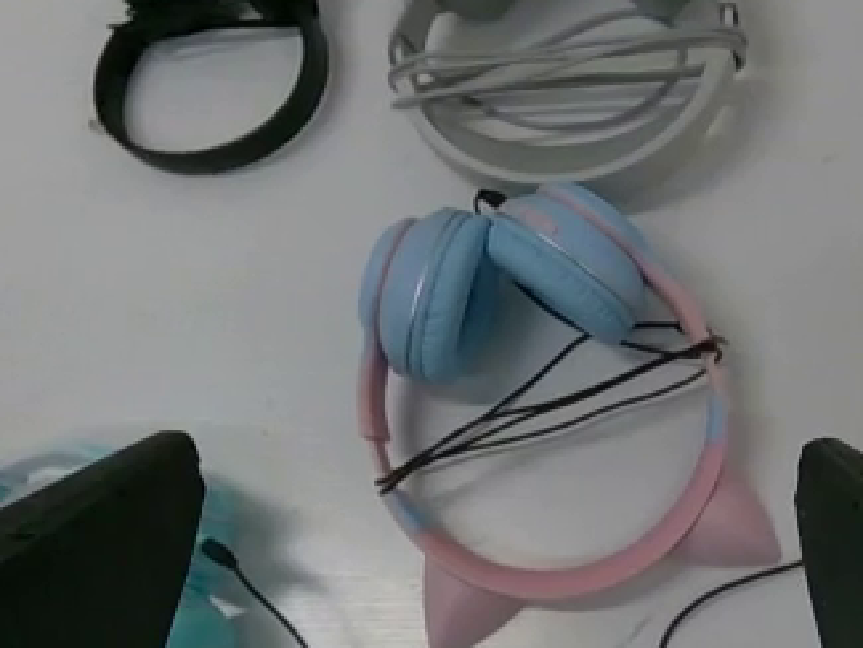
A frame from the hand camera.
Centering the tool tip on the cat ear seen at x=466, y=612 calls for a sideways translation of 2.7 cm left.
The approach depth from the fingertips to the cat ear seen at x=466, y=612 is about 13.3 cm.
